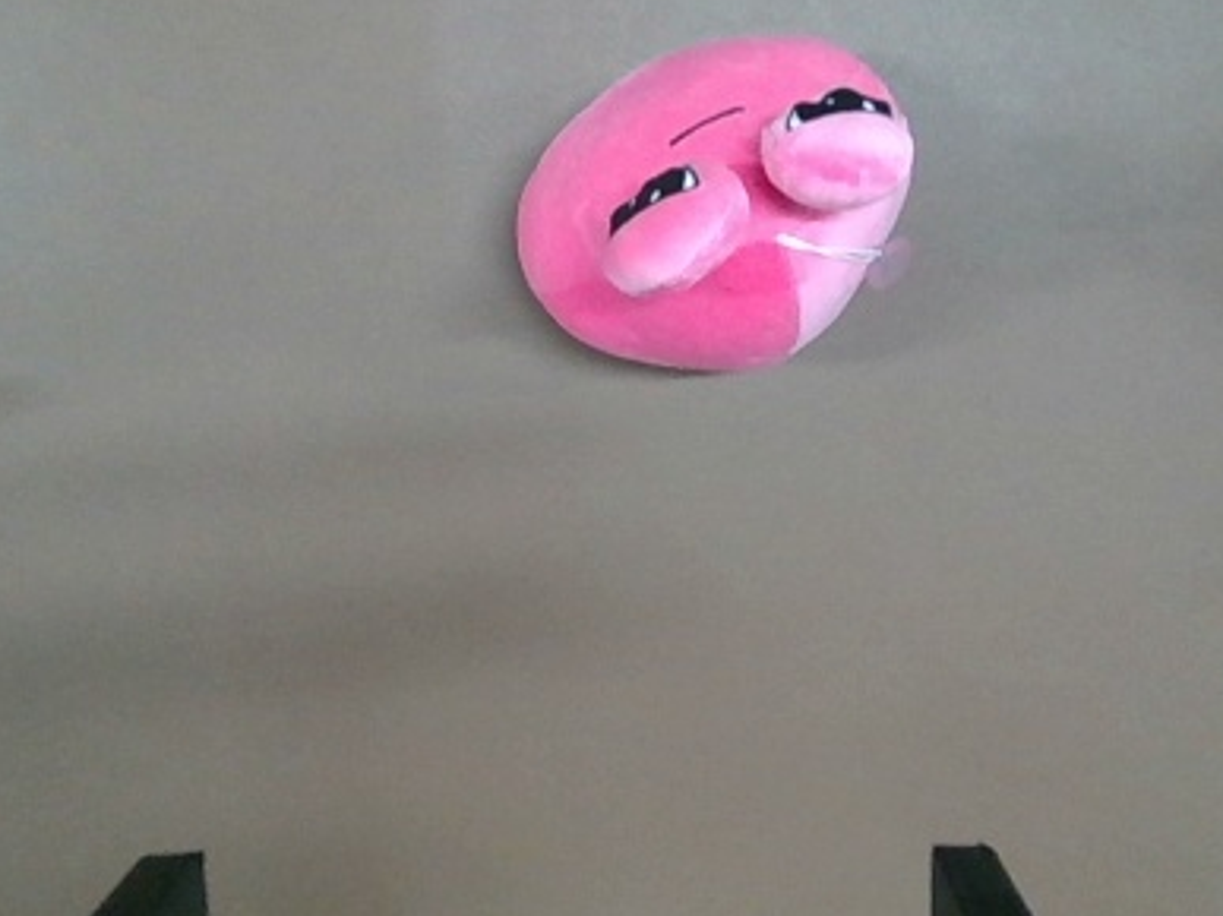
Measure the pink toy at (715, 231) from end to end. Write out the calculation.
True span ≈ 14.4 cm
Endpoints: (715, 42), (715, 367)
Apparent span = 367 − 42 = 325 px
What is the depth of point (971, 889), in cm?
13.5
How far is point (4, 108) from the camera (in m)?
0.633
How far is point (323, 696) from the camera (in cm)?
68.9
